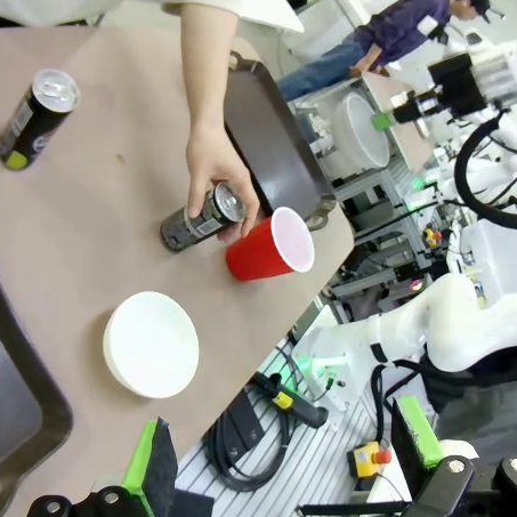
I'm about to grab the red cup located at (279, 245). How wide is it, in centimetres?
7.9 centimetres
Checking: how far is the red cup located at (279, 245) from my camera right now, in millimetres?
541 millimetres
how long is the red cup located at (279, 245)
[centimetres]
12.6 centimetres
